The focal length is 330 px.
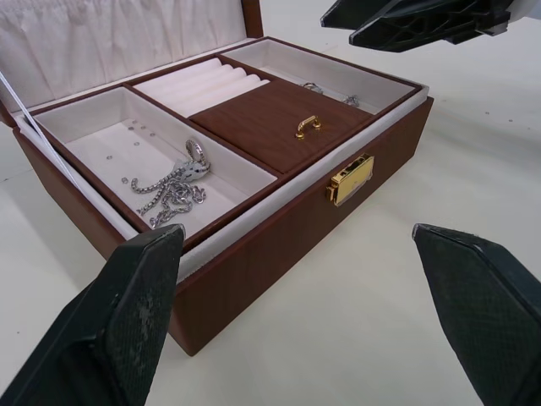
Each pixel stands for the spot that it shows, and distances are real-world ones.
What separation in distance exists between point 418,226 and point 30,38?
253mm

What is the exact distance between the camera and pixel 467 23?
182 mm

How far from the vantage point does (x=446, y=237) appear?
0.276 ft

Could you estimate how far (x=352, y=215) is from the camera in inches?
8.78

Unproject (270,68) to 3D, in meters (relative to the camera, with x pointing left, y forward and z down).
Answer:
(0.000, 0.327, -0.131)

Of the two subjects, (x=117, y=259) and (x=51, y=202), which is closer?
(x=117, y=259)

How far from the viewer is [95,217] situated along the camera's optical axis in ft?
0.486

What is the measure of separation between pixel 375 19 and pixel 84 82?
0.203 meters

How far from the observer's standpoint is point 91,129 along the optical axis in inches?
9.33

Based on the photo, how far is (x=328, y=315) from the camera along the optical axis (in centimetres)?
16.8

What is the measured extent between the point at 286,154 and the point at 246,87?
0.324 ft

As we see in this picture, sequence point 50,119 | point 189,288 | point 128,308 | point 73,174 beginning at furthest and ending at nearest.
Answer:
1. point 50,119
2. point 73,174
3. point 189,288
4. point 128,308

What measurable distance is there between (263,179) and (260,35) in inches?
8.54

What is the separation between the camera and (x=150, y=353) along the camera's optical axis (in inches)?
2.87

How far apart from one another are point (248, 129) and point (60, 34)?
14.8cm

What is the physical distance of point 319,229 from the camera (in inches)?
7.70

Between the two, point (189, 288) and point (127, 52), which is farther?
point (127, 52)

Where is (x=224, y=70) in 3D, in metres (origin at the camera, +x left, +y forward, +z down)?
(0.038, 0.269, -0.106)

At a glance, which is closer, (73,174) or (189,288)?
(189,288)

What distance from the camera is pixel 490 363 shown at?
6.8cm

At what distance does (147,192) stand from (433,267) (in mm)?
159

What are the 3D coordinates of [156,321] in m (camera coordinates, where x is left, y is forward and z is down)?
(0.027, 0.077, 0.028)

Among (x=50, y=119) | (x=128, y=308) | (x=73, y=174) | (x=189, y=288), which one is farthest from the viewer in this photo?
(x=50, y=119)
